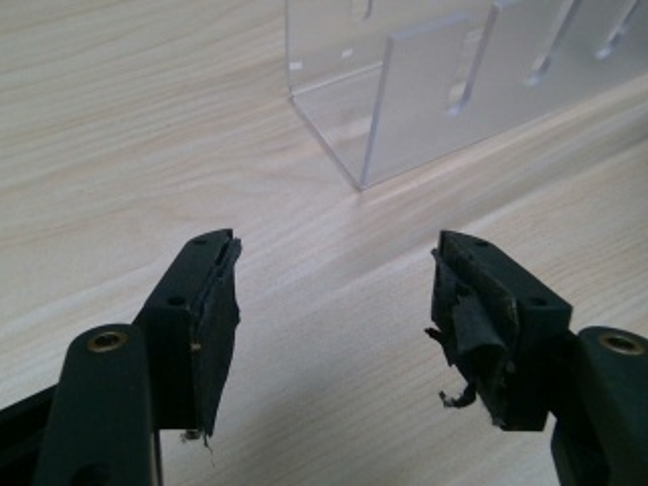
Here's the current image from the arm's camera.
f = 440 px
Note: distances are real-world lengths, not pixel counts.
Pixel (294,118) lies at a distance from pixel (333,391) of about 12.6 cm.
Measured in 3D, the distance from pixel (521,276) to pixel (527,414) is 2.4 cm.
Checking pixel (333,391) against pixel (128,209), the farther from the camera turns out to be pixel (128,209).
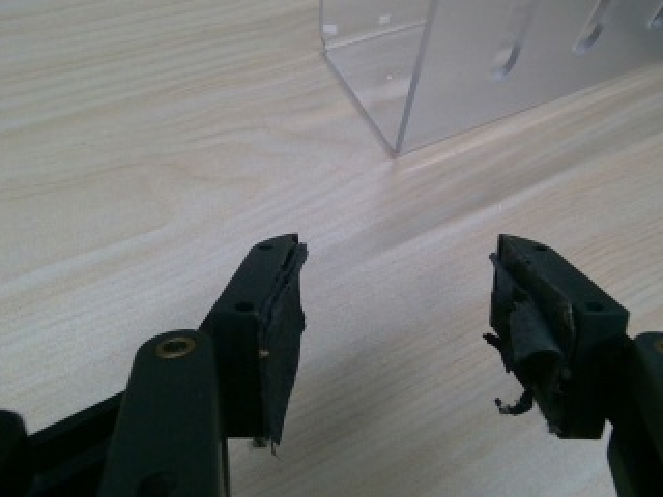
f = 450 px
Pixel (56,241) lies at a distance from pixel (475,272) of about 13.8 cm.
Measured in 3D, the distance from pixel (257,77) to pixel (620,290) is 16.3 cm.
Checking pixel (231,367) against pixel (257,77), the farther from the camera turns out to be pixel (257,77).
